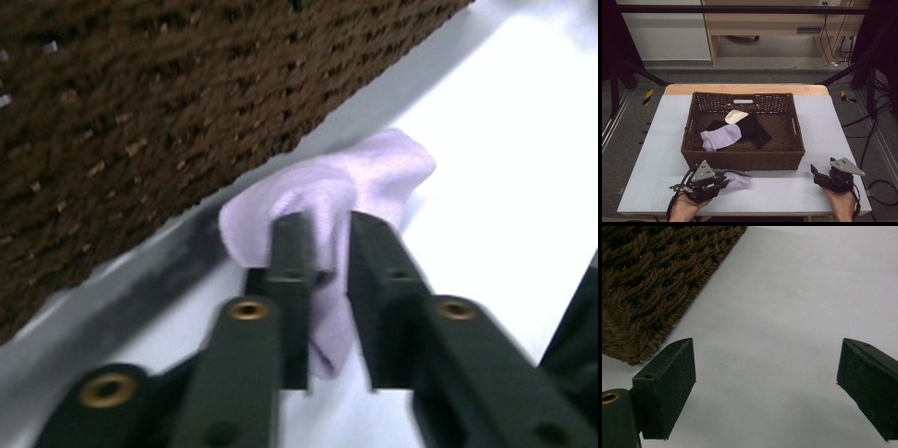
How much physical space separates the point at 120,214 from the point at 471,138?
0.17 m

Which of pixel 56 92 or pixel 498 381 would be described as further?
pixel 56 92

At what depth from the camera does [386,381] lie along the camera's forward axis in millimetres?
80

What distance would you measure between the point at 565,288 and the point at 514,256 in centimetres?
2.2

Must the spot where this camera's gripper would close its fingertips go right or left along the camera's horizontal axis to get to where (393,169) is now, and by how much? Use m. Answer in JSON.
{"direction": "right", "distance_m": 0.029}

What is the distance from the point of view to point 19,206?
9.3 centimetres

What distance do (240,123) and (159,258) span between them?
0.188 feet

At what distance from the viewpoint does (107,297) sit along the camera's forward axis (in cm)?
13.8

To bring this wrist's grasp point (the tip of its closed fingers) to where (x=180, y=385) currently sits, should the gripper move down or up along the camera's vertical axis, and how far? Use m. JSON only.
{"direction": "down", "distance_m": 0.018}

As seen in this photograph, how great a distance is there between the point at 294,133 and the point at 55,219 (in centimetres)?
10.8

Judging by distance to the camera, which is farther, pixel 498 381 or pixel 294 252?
pixel 294 252

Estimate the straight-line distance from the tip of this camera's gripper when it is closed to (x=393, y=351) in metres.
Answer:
0.04

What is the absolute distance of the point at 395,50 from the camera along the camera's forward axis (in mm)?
214

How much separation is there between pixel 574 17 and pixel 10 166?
342 millimetres

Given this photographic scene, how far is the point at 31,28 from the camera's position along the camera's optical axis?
70 mm

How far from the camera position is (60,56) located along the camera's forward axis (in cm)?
7.8

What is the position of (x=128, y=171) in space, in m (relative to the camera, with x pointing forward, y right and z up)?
(0.116, -0.050, 0.015)

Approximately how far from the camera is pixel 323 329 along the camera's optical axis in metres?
0.11

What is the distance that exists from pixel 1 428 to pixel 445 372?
0.416 ft

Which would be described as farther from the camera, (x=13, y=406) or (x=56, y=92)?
(x=13, y=406)

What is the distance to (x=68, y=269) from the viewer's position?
125 millimetres

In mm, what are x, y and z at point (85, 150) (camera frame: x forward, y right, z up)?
(98, -53, 18)

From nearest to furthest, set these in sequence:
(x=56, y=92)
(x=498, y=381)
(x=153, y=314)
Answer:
(x=498, y=381)
(x=56, y=92)
(x=153, y=314)

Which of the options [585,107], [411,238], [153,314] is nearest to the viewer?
[153,314]

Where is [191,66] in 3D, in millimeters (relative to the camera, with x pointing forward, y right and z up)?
(107, -29, 42)

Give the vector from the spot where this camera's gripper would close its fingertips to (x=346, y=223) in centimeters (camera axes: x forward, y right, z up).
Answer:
(1.3, 0.9, 0.8)

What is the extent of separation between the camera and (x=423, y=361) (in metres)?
0.07
